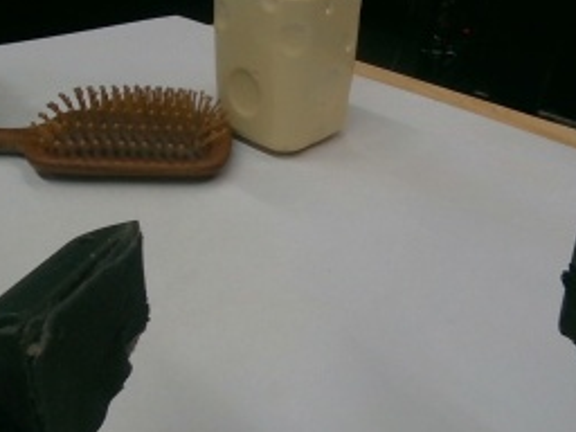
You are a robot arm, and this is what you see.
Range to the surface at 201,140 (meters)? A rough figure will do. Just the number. 0.31
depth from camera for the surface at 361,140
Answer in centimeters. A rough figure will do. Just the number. 39
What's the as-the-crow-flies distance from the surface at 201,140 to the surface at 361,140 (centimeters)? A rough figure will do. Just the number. 14
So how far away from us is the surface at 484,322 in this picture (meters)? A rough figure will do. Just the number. 0.23
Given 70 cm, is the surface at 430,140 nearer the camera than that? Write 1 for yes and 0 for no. 1
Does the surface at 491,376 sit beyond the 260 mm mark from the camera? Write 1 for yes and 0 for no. 0
